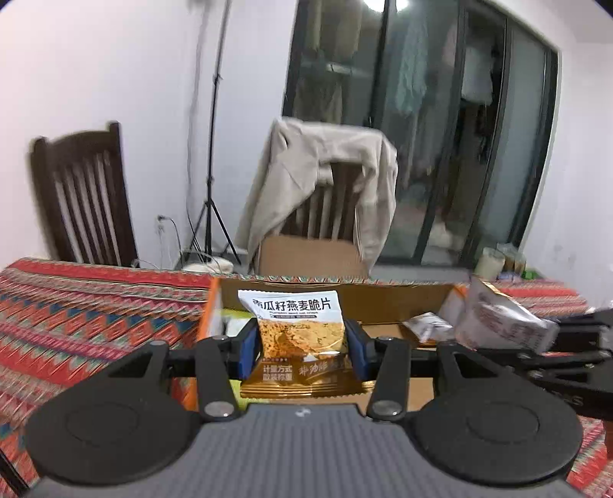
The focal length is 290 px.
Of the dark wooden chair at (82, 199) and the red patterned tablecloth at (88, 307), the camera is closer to the red patterned tablecloth.
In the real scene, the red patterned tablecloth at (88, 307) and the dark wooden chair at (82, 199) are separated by 43.2cm, point to point.
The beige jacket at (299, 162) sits 99.0cm from the camera.
